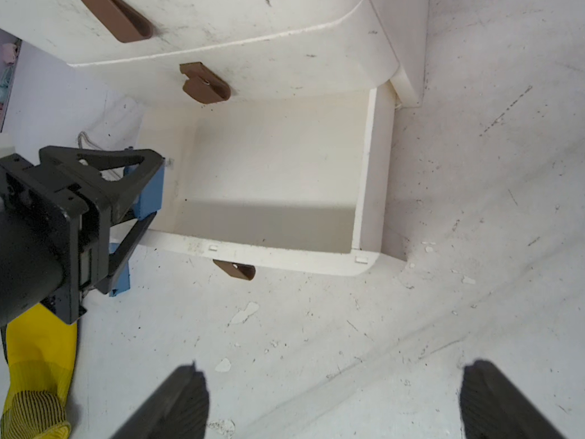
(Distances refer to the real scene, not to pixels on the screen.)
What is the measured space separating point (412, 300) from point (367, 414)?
0.088 m

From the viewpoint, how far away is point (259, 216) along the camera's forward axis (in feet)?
1.270

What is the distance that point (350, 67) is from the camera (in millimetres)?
235

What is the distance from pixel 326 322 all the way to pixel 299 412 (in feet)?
0.228

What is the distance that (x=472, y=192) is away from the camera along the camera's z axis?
0.291m

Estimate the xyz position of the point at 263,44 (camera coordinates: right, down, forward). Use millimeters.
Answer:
(-17, -99, 220)

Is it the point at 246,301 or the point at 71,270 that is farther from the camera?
the point at 246,301

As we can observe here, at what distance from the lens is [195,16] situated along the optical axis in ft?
0.666

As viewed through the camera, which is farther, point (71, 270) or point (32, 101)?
point (32, 101)

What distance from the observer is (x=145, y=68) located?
0.285 meters

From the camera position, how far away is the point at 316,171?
1.193ft

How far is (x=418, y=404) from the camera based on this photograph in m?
0.289

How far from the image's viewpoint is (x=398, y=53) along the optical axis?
243mm

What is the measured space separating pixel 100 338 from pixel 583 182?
19.46 inches

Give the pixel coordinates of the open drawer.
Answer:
(371, 164)

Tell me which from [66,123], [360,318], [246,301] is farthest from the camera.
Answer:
[66,123]

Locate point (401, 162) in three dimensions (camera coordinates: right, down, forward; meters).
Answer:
(0.098, -0.048, 0.323)

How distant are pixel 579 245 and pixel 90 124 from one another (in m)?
0.593
